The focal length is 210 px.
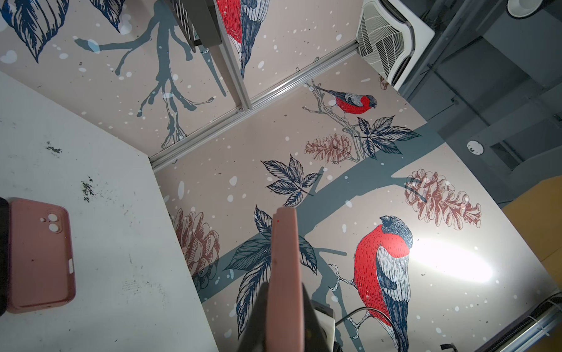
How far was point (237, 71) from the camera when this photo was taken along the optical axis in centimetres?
64.7

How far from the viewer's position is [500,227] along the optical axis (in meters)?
0.652

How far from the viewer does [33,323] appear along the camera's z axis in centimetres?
26.2

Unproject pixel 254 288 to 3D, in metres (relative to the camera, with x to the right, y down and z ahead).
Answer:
(-0.086, 0.334, 0.677)

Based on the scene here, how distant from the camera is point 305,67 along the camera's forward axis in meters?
0.858

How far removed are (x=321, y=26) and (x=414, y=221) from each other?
69.7 centimetres

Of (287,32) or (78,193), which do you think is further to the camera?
(287,32)

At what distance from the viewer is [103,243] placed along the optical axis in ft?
1.351

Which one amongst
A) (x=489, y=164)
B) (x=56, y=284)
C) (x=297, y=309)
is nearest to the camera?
(x=297, y=309)

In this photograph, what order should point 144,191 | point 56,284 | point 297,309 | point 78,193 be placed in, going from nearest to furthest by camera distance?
1. point 297,309
2. point 56,284
3. point 78,193
4. point 144,191

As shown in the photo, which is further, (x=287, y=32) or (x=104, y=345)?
(x=287, y=32)

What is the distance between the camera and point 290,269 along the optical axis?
72 mm

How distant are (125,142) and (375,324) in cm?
94.4

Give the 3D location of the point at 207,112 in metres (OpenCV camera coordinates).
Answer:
(-0.275, -0.222, 0.781)

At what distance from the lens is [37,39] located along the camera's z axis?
1.297 ft

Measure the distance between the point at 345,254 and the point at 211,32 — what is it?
0.652 meters

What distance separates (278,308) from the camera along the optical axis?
6.5 centimetres

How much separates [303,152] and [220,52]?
39.9cm

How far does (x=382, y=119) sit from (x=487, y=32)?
1687 millimetres

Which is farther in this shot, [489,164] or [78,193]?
[489,164]

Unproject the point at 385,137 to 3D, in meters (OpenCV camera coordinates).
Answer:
(0.375, -0.129, 0.751)

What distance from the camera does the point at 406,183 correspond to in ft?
2.304

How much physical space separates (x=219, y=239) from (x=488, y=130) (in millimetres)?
2421
